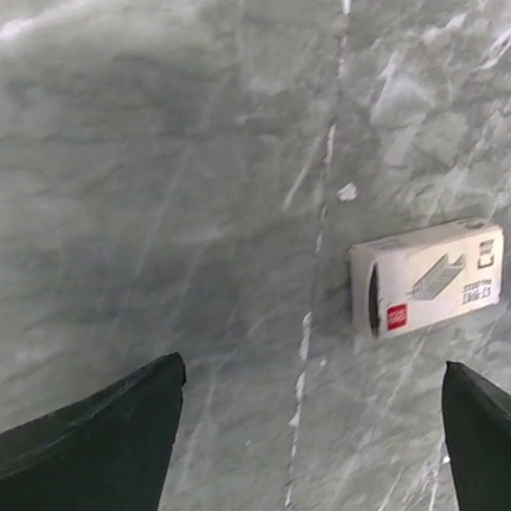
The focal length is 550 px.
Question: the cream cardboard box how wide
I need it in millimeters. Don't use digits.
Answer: Thirty-three millimetres

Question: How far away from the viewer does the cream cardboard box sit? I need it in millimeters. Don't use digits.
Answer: One hundred eighty-five millimetres

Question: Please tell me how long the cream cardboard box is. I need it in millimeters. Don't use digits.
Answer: Fifty-eight millimetres

